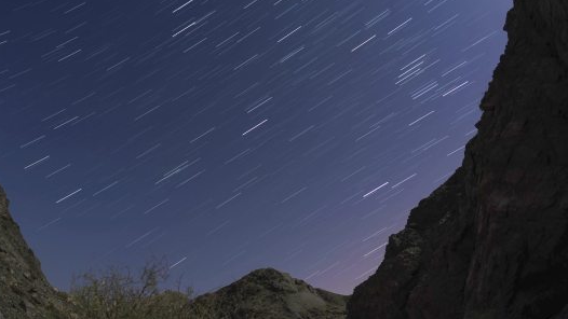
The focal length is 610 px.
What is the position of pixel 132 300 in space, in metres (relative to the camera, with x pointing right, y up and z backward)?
(-4.98, -4.62, -19.77)

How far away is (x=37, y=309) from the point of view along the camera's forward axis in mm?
24384

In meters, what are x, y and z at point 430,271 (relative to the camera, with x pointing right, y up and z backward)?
(4.08, -3.12, -17.23)

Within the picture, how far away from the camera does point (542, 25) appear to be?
48.3ft

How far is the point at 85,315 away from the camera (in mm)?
18668

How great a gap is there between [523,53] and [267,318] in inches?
883

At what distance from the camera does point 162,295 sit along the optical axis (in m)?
20.5

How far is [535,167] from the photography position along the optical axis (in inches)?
523

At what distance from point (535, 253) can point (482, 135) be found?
4.51m

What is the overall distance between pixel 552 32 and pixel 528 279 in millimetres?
5568

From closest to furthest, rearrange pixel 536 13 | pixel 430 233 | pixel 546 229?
pixel 546 229 → pixel 536 13 → pixel 430 233

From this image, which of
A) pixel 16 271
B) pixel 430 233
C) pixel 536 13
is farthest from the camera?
pixel 16 271

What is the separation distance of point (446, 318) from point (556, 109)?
5.88 metres

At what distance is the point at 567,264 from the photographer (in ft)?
39.2

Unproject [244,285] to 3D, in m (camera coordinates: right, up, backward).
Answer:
(-2.49, -7.90, -38.19)

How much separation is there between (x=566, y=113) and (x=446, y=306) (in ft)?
18.7

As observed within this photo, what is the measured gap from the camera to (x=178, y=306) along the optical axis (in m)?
20.2

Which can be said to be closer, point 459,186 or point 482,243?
point 482,243

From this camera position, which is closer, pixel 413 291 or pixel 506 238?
pixel 506 238

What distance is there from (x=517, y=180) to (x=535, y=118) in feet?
5.00

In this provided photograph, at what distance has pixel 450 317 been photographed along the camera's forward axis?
1557 centimetres

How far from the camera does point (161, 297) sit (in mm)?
20297

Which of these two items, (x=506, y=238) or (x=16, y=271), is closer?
(x=506, y=238)
